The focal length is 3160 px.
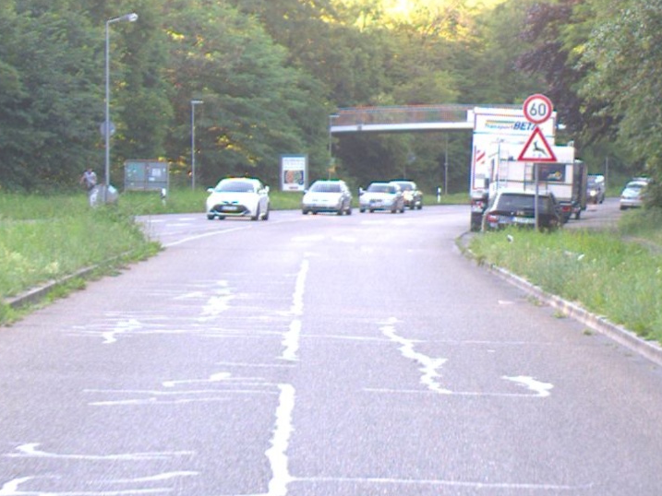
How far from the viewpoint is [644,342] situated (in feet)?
95.2

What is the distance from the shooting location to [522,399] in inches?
844

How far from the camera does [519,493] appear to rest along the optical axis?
594 inches

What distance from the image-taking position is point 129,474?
15.6 metres

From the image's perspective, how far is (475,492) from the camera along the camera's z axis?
49.1ft

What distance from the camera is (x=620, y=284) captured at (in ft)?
109

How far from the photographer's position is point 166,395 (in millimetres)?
21127

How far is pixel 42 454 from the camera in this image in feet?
54.6
